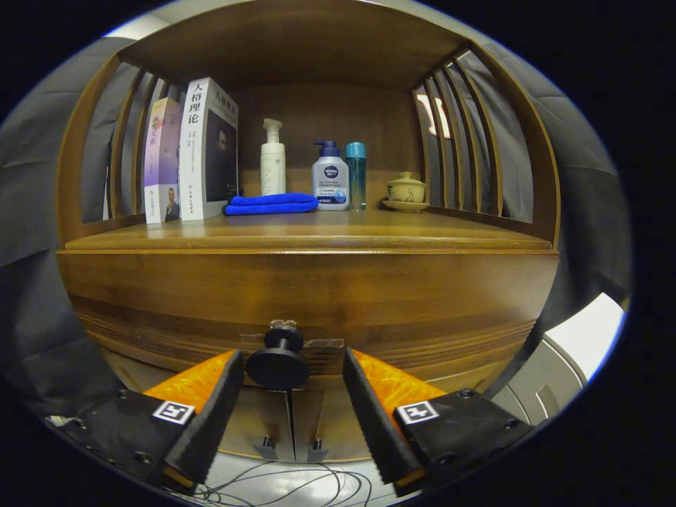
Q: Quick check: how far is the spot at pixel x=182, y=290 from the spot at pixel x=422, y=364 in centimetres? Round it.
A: 21
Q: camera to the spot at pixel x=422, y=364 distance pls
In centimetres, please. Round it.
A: 17
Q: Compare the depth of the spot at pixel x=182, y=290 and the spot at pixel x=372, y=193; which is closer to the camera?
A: spot at pixel x=182, y=290
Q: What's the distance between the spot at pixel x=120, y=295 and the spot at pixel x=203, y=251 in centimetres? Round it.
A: 11
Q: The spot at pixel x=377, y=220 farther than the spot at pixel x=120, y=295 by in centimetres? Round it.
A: 12
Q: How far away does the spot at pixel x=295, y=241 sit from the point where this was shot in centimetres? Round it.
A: 14
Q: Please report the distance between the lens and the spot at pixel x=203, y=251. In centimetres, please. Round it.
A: 13
